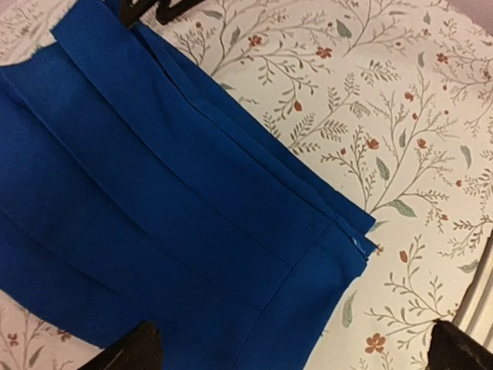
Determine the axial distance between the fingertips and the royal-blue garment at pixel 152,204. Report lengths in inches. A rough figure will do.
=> 5 inches
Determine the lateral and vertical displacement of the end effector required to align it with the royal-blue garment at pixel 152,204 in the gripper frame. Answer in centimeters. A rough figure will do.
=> 11 centimeters left / 3 centimeters down
